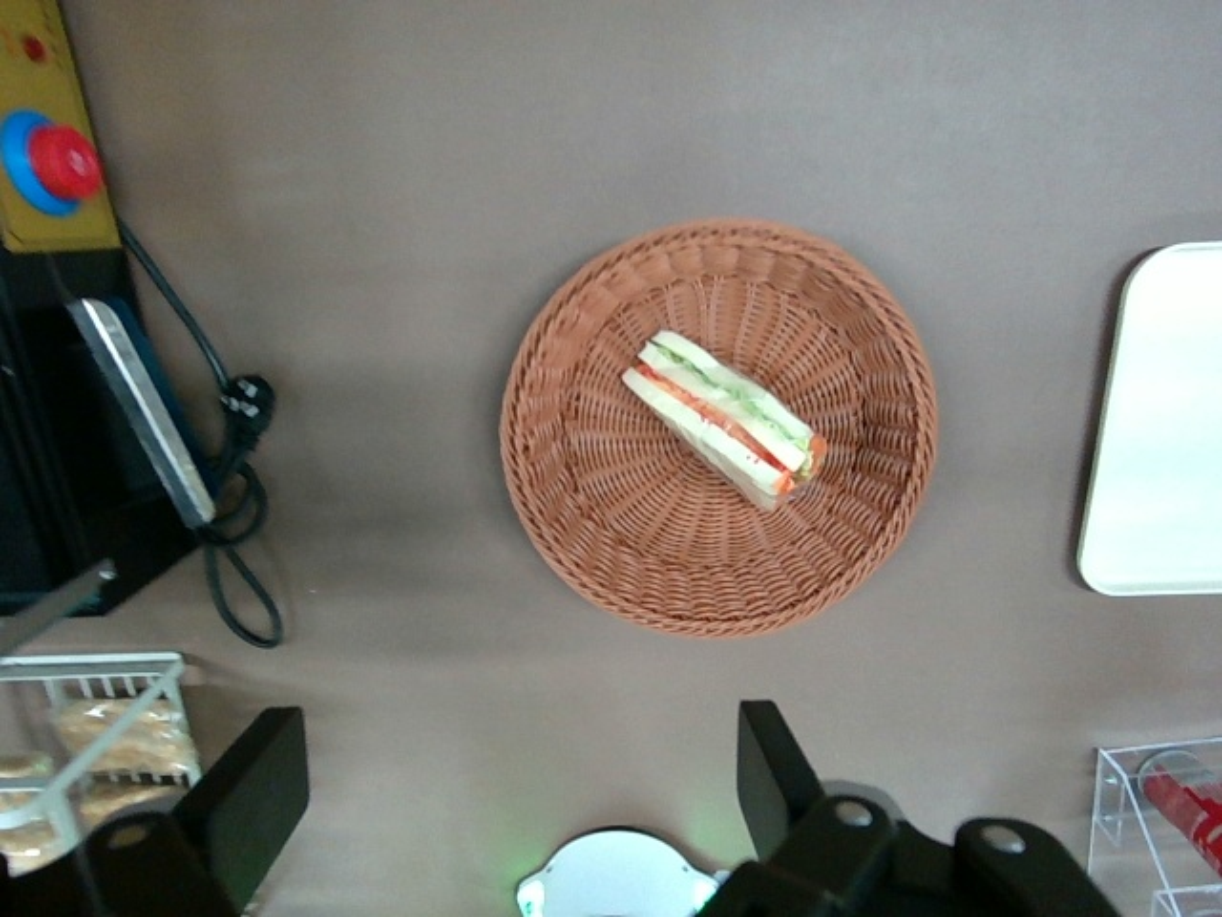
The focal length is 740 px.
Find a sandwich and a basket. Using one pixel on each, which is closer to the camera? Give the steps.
Sandwich: at (726, 417), depth ~ 45.2 cm
Basket: at (611, 516), depth ~ 56.0 cm
Depths: 45.2 < 56.0
Answer: sandwich
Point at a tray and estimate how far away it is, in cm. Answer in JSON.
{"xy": [1148, 421], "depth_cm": 53.7}
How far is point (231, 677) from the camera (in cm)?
63.6
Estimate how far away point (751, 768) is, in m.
0.14
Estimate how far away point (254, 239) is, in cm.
51.5
